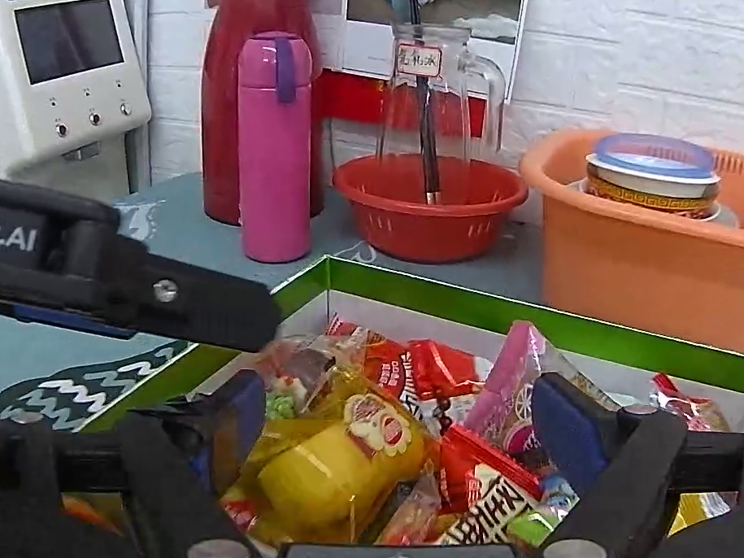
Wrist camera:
Can you estimate how wide the pink flask at pixel (276, 146) actually is? I need it in centimetres.
Answer:
around 5.9 cm
Where in the image do you see an orange basin, and how far from the camera (in centimetres)?
Answer:
(722, 285), 32.8 cm
